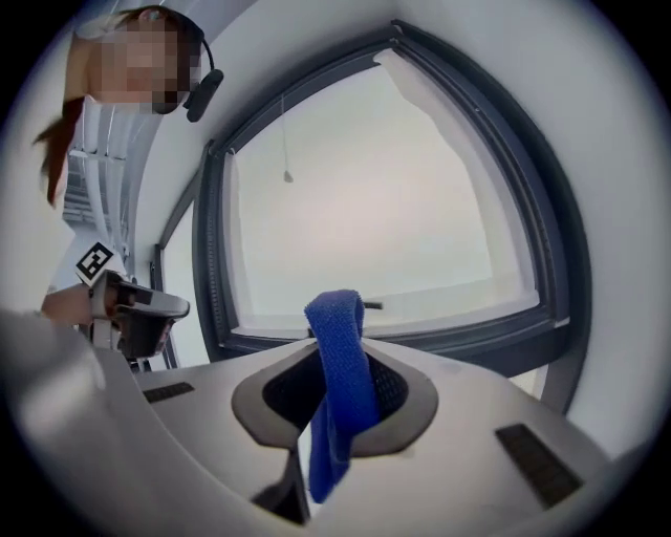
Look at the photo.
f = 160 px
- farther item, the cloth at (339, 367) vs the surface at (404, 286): surface at (404, 286)
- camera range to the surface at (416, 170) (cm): 25.7
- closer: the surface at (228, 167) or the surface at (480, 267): surface at (480, 267)
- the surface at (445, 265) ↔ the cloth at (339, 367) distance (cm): 25.6
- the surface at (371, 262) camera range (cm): 30.2
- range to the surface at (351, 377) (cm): 7.2
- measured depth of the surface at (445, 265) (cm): 24.3
